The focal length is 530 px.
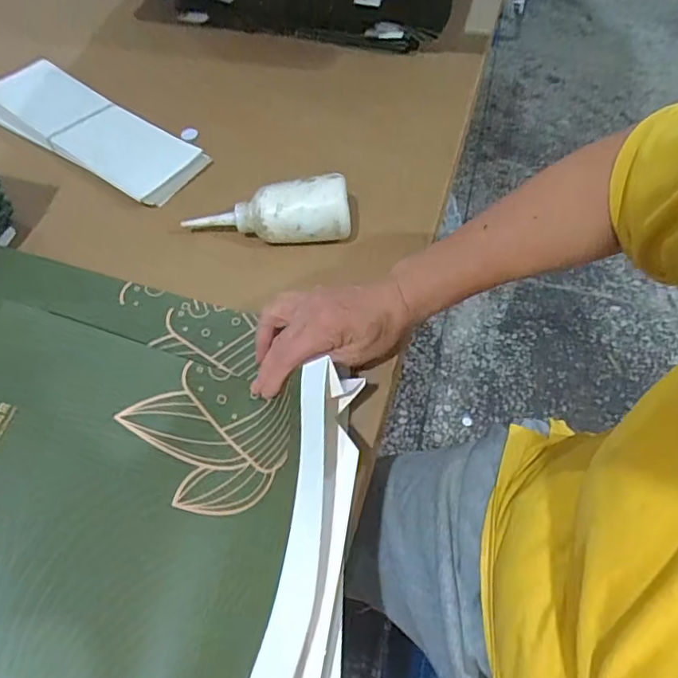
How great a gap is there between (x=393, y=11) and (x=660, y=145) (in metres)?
0.46

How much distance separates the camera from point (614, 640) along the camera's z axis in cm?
22.3

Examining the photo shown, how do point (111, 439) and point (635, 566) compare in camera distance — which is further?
point (111, 439)

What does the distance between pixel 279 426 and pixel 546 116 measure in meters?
1.80

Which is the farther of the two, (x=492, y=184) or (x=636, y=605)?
(x=492, y=184)

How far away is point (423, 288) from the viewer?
0.43 metres

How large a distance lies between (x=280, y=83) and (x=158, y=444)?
552mm

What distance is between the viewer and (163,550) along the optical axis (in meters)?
0.38

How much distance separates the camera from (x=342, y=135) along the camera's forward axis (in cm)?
87.3

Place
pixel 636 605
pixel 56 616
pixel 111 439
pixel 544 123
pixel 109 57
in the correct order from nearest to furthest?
pixel 636 605
pixel 56 616
pixel 111 439
pixel 109 57
pixel 544 123

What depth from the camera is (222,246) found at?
0.55m

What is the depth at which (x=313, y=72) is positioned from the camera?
0.72 meters

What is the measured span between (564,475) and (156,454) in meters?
0.30

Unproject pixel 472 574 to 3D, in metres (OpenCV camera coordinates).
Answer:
(0.110, 0.195, 0.439)

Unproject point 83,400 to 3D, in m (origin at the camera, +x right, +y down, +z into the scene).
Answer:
(-0.197, 0.047, 0.406)

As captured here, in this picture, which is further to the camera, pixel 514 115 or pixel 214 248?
pixel 514 115

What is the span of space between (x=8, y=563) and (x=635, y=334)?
1396 millimetres

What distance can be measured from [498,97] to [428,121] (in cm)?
112.9

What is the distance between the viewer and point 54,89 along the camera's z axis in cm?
62.1

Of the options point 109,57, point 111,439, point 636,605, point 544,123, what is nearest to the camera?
point 636,605

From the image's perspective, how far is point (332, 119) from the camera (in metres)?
0.83

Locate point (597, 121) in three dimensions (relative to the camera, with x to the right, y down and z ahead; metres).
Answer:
(0.883, -0.742, 1.844)

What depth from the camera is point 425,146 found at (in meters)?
0.93
